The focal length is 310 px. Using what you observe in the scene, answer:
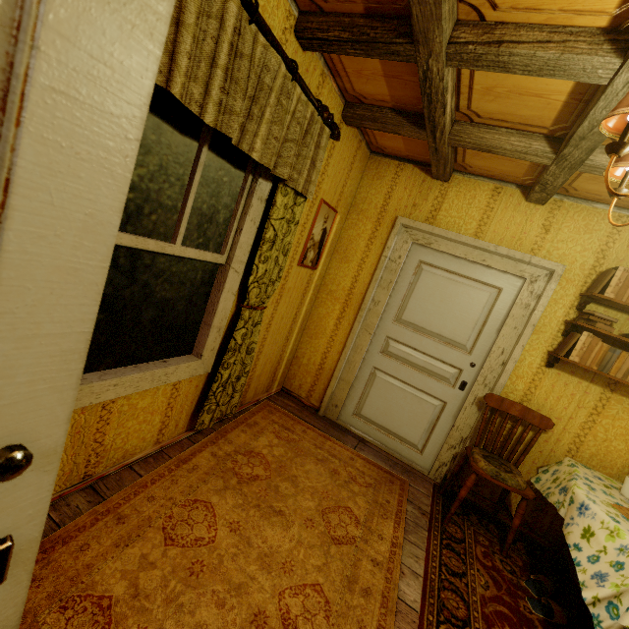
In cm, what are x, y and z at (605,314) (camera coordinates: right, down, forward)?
(229, 0, 248)

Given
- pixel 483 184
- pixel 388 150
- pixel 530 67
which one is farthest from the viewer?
pixel 388 150

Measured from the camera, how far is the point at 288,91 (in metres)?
1.71

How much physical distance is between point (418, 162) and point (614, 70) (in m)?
1.99

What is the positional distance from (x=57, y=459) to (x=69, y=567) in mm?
1345

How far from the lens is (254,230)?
2.16 m

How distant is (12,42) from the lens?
35 centimetres

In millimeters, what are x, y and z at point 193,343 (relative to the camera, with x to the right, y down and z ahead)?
(-874, 209, 2264)

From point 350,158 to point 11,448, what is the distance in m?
3.16

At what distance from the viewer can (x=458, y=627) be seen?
1.81 meters

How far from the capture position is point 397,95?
222cm

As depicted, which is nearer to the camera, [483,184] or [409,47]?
[409,47]

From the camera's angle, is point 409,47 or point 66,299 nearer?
point 66,299

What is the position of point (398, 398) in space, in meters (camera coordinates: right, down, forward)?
(0.90, 0.90, 3.38)

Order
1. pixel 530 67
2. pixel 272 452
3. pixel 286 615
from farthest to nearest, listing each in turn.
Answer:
pixel 272 452 → pixel 286 615 → pixel 530 67

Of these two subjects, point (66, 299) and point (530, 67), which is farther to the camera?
point (530, 67)

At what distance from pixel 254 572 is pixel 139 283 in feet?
5.46

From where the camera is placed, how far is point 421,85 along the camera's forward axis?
181 cm

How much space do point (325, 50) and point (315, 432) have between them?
3.08 m

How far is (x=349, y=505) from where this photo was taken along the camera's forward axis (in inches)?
94.8

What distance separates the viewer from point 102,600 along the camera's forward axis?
1345 mm

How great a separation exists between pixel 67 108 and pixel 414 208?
322 centimetres

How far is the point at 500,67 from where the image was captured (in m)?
1.48
